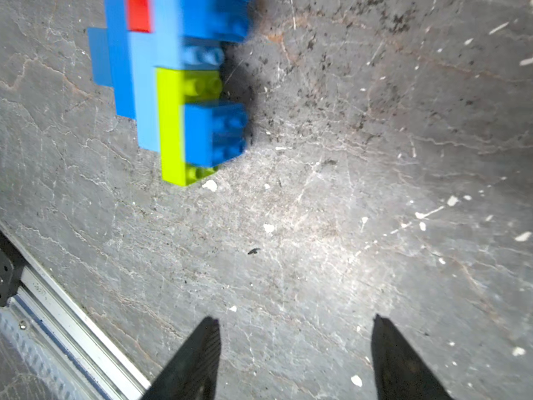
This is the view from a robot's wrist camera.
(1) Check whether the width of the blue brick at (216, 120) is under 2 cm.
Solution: No.
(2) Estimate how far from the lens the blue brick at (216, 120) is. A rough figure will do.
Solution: Approx. 15 cm.
